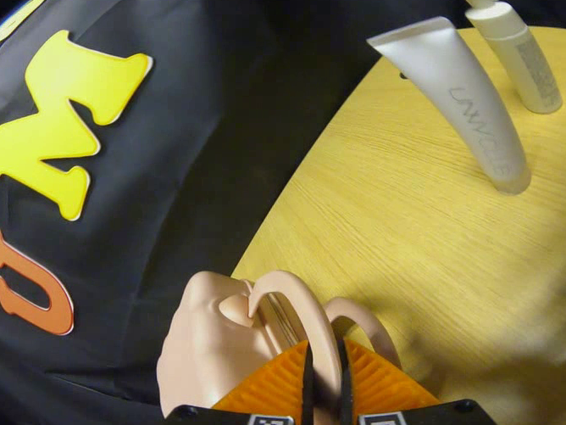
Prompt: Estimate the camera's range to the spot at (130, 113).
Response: 12.4 in, roughly.

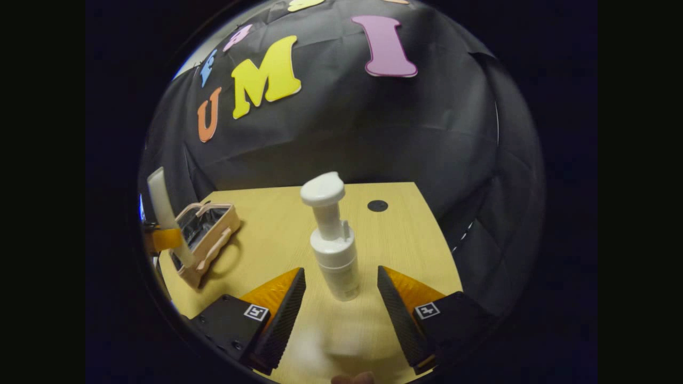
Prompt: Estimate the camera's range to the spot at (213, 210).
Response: 17.4 in, roughly.

